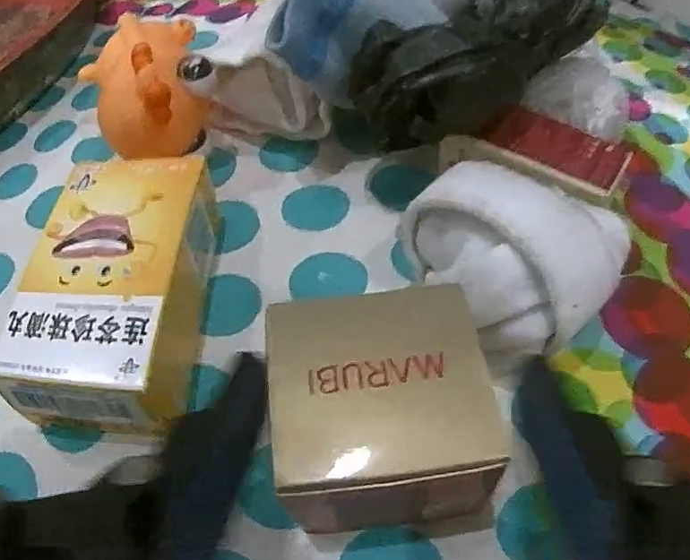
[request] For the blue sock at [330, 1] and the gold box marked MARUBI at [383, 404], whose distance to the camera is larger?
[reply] The blue sock is the more distant one.
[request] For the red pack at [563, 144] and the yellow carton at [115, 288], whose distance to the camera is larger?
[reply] The red pack is the more distant one.
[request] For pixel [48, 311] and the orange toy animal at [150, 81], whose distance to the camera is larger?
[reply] The orange toy animal at [150, 81] is the more distant one.
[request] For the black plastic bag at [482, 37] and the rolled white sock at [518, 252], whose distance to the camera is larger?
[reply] The black plastic bag is the more distant one.
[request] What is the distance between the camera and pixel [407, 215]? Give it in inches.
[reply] Somewhere near 6.0in.
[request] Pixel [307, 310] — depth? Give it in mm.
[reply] About 117mm.
